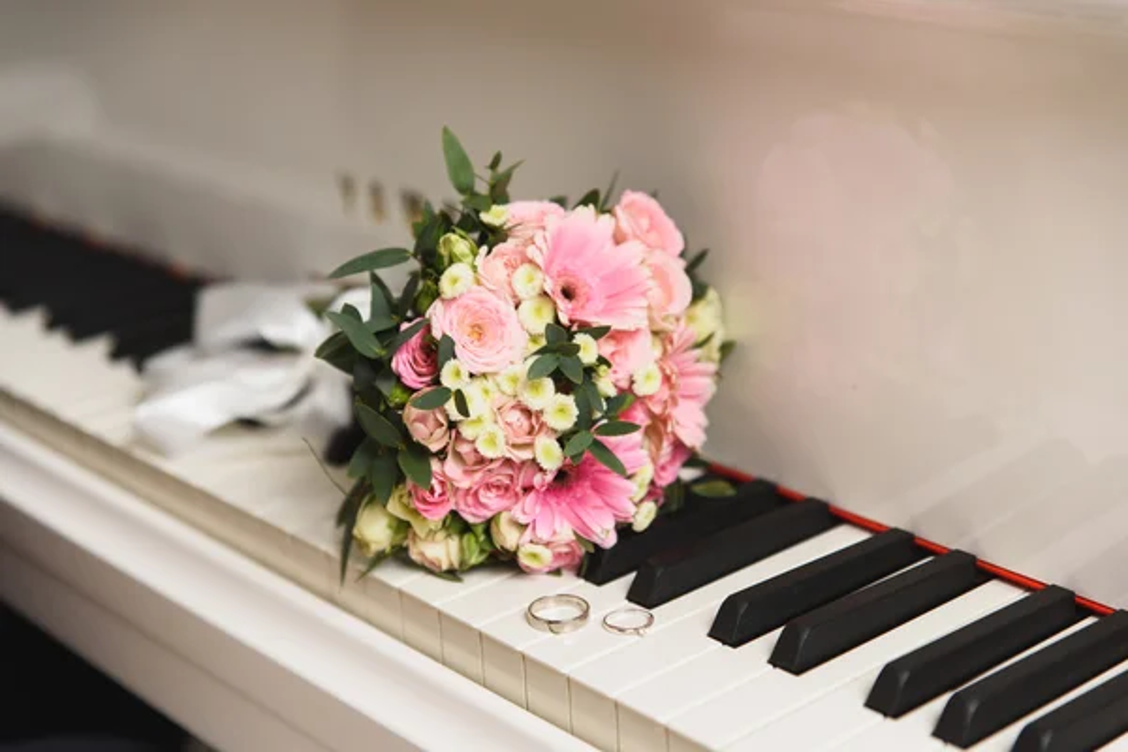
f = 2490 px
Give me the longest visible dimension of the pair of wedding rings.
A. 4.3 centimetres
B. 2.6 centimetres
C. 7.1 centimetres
A
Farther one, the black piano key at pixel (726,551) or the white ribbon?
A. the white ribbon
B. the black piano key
A
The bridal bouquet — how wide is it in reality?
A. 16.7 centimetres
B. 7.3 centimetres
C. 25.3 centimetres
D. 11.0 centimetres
A
